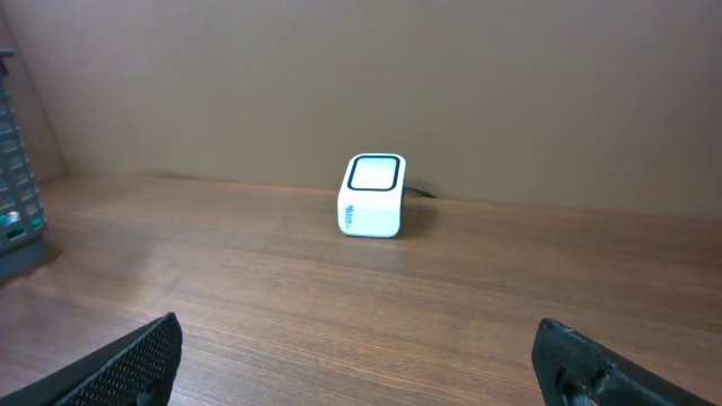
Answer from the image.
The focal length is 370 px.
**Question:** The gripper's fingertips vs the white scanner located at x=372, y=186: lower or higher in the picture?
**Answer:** lower

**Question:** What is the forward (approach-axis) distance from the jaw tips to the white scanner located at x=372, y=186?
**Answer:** 41.6 centimeters

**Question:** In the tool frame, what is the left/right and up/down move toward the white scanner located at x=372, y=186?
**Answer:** 1.9 centimeters right, 12.7 centimeters down

